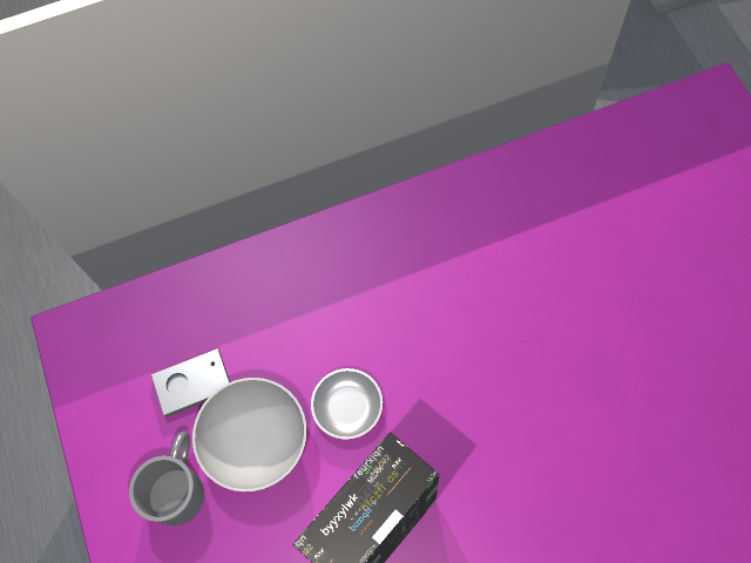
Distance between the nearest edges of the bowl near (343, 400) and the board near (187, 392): 3.9 in
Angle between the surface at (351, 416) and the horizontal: 0 degrees
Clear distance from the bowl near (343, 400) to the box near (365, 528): 1.9 in
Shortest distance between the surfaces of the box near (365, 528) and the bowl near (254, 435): 3.1 in
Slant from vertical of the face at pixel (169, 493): 90 degrees
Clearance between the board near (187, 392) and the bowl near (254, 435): 0.7 in
